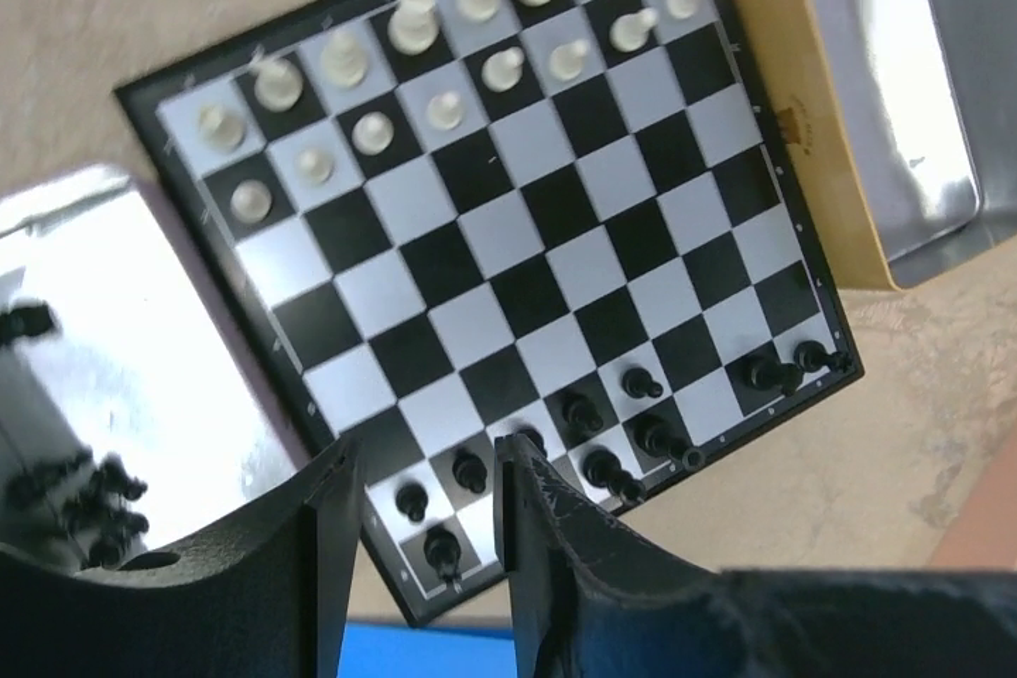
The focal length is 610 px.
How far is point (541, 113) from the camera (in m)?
0.28
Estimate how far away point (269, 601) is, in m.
0.07
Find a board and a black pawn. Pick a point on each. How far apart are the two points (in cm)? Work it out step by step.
Board: pixel (562, 243), depth ≈ 29.2 cm
Black pawn: pixel (413, 495), depth ≈ 29.2 cm
Difference across the image ≈ 14.0 cm
Depth difference = 29.2 - 29.2 = 0.0 cm
Total distance = √(difference across the image² + depth difference²) = √(14.0² + 0.0²) = 14.0 cm
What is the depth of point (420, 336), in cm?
28.5
